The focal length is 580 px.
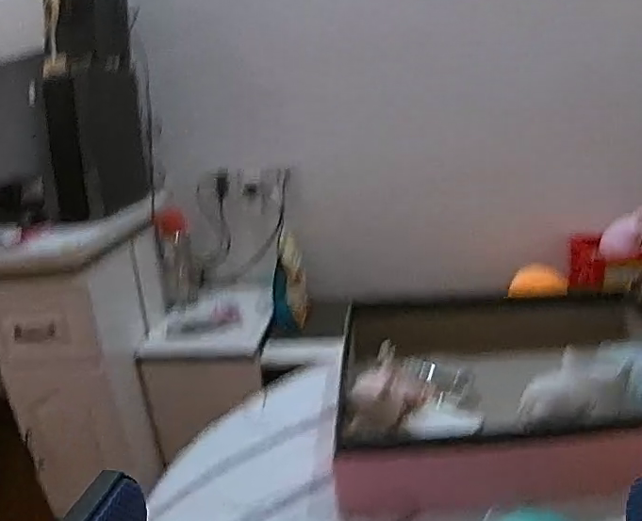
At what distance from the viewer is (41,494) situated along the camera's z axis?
1440 millimetres

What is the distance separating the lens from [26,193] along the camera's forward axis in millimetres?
1508

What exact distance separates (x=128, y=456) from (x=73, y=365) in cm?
24.3

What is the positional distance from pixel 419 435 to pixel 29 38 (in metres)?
1.688

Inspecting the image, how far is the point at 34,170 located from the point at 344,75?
2.814 ft

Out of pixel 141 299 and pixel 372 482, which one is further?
pixel 141 299

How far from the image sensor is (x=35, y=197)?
1.507m

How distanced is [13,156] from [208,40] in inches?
24.18

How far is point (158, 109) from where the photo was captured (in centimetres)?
151.6

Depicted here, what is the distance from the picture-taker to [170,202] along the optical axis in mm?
1554

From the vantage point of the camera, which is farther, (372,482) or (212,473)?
(212,473)

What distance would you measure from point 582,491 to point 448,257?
49.05 inches

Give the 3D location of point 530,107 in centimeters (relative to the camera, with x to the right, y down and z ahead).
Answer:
(53.7, -40.8, 141.5)

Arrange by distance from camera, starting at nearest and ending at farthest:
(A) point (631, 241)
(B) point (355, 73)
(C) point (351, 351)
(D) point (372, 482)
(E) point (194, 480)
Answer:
(D) point (372, 482) < (E) point (194, 480) < (C) point (351, 351) < (A) point (631, 241) < (B) point (355, 73)

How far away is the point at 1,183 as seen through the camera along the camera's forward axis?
1.443 m

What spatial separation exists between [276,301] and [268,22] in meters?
0.724

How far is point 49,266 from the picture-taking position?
1077mm

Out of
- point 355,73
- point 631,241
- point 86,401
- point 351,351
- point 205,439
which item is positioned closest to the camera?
point 205,439

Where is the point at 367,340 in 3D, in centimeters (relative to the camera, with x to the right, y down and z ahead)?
(4.3, 7.5, 53.8)

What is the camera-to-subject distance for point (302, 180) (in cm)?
152.8

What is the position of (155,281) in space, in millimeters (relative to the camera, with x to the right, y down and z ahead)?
(-421, 48, 1431)

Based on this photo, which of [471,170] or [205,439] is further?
[471,170]

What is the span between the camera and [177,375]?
1.287 meters
